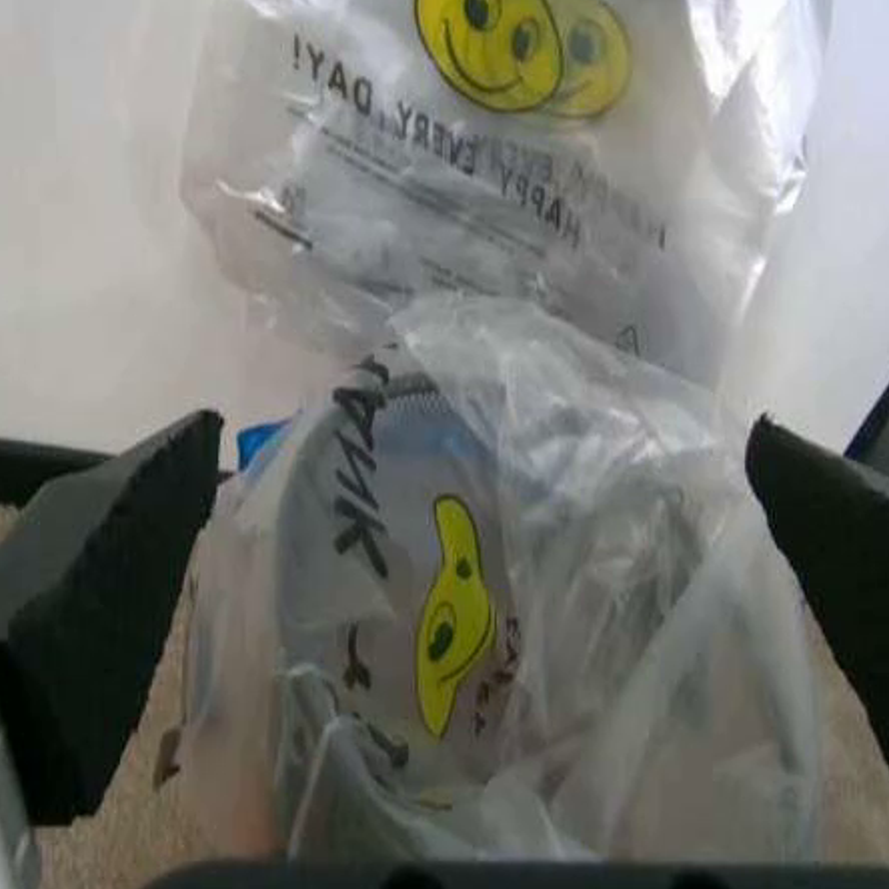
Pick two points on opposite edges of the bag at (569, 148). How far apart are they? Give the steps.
Actual span ≈ 35.7 cm
Edges: (193, 114), (801, 169)
Apparent span = sqrt((801 - 193)^2 + (169 - 114)^2) = 610 px
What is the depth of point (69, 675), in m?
0.08
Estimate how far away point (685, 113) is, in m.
0.38
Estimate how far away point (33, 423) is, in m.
0.51
